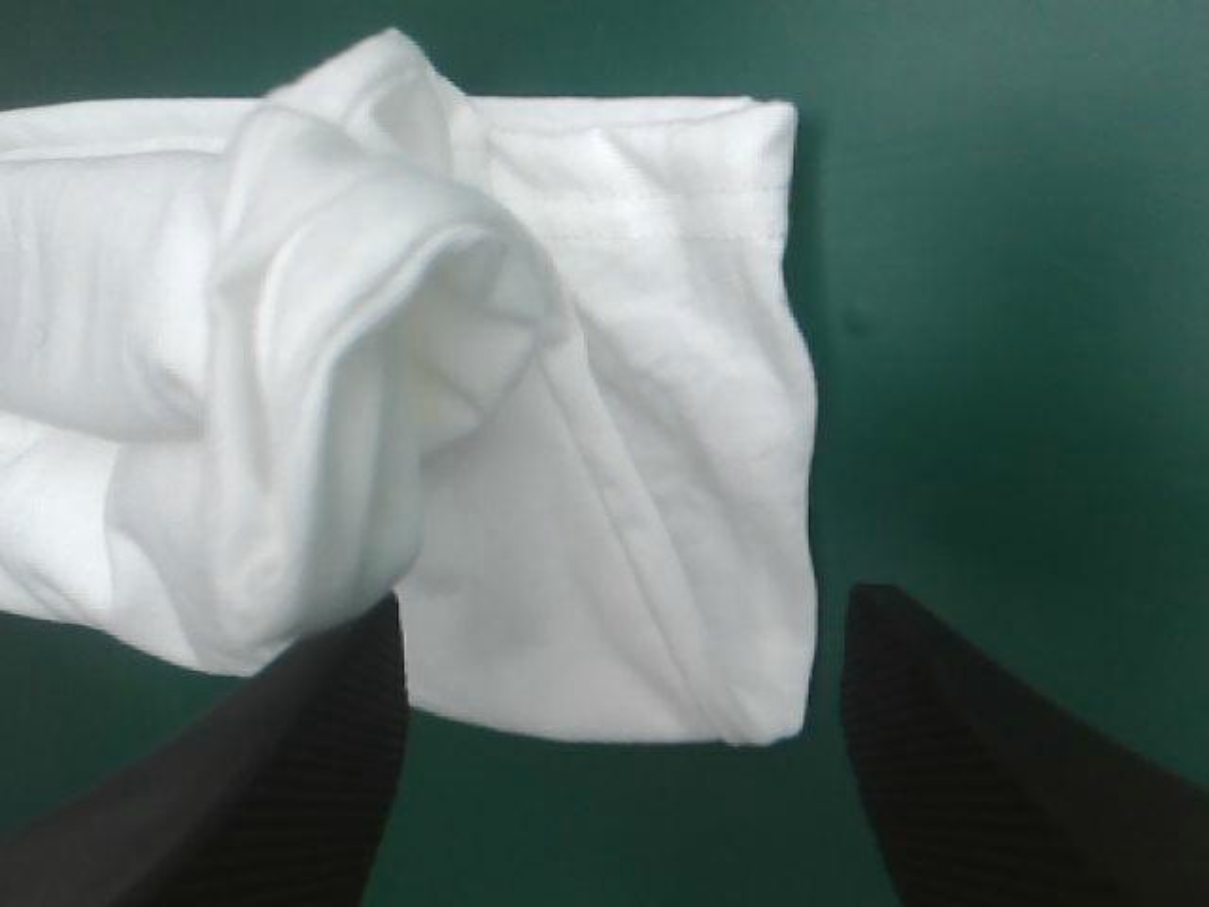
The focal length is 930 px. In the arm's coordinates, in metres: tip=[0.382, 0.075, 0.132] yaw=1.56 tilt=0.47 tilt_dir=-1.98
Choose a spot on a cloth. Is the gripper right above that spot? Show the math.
Cloth: at (580, 331)
Where the gripper would land: (720, 552)
Gap right in the image ≈ -0.025 m
Gap up in the image ≈ 0.038 m
Image right, in the arm's axes = (cos(yaw), sin(yaw)) = (cos(1.56), sin(1.56)) = (0.011, 1.000)
Image up, in the arm's axes = (-sin(yaw), cos(yaw)) = (-1.000, 0.011)
Move = gap right × image right + gap up × image up = -0.025 × (0.011, 1.000) + 0.038 × (-1.000, 0.011) = (-0.038, -0.025) m
New position = tip + move = (0.382, 0.075) + (-0.038, -0.025) = (0.344, 0.050) m
Length of the move = √((-0.038)² + (-0.025)²) = 0.045 m
Lined up (within 0.02 m)? 0.045 ≥ 0.02, so no
